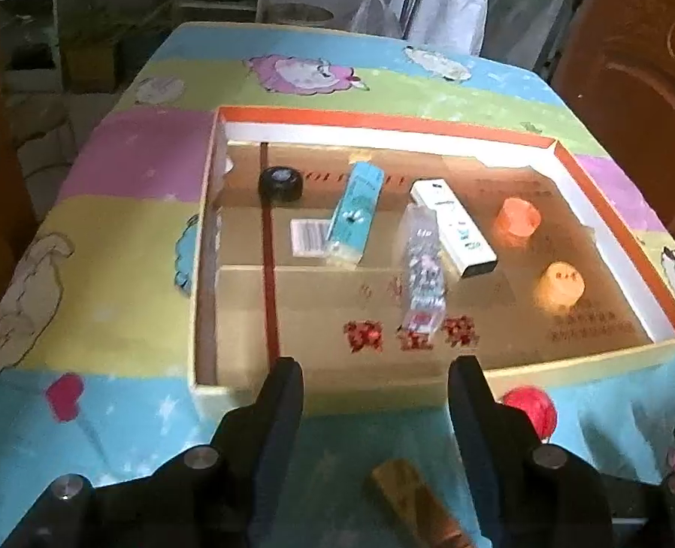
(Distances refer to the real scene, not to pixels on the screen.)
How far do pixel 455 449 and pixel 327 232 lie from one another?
0.479 feet

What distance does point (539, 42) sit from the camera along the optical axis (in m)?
1.260

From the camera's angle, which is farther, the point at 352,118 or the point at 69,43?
the point at 69,43

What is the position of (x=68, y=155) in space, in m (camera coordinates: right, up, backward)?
(-0.896, 0.371, -1.303)

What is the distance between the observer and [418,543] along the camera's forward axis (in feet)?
0.524

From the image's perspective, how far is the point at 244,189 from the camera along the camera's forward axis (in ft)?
0.989

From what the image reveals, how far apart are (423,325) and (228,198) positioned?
14.8 centimetres

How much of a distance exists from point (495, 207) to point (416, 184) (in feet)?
0.228

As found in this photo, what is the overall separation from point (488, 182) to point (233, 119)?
0.689ft

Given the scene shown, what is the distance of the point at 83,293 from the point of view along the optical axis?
8.90 inches

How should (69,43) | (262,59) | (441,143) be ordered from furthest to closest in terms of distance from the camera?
(69,43) > (262,59) > (441,143)

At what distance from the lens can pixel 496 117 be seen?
1.526 feet

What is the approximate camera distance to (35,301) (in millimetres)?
215

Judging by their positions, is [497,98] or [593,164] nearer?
[593,164]

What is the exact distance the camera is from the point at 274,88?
0.425m

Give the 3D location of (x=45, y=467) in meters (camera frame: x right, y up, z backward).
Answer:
(-0.130, -0.086, -0.161)

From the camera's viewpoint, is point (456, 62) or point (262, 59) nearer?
point (262, 59)

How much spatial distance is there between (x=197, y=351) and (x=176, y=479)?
0.400ft

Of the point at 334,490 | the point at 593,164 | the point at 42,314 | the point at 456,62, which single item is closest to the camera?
the point at 334,490

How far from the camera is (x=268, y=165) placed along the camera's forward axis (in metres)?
0.329

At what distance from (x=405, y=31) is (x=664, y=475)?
5.631 ft

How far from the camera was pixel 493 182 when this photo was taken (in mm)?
361

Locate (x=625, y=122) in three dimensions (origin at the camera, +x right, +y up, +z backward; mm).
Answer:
(582, 306, -768)
